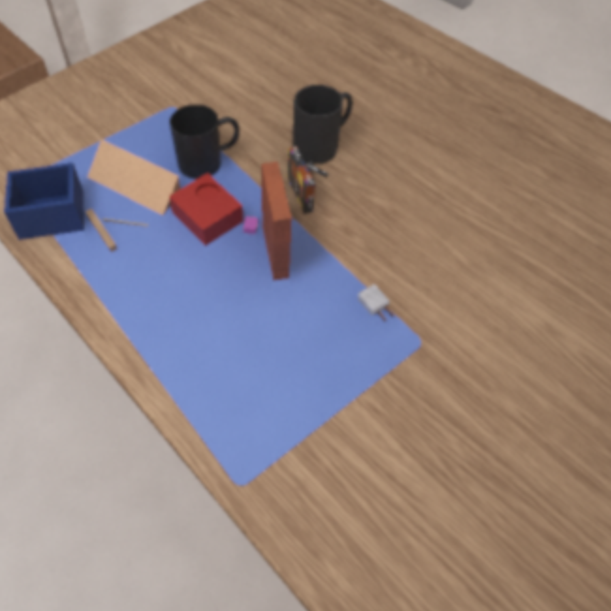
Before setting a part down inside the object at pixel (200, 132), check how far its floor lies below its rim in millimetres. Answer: 85 millimeters
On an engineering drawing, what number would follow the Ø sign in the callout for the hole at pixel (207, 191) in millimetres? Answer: 36 millimeters
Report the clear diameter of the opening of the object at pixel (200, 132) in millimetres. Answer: 70 millimeters
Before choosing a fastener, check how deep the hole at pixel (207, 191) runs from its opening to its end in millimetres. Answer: 7 millimeters
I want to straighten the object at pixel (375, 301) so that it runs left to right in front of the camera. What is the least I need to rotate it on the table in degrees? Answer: 56 degrees
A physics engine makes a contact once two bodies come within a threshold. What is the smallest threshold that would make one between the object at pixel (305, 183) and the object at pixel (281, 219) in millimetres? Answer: 46 millimeters
